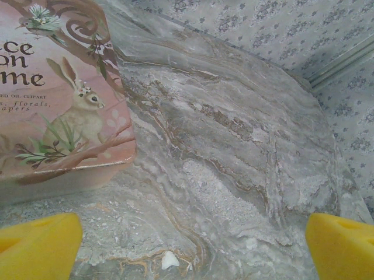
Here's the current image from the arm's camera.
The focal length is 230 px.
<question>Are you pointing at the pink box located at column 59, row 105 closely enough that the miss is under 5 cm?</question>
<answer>No</answer>
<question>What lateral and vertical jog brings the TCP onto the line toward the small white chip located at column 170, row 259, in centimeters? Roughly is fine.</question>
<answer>Left: 2 cm, then down: 16 cm</answer>
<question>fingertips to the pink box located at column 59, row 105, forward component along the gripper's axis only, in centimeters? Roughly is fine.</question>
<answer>9 cm</answer>
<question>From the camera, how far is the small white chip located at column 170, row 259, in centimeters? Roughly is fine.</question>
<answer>25 cm</answer>
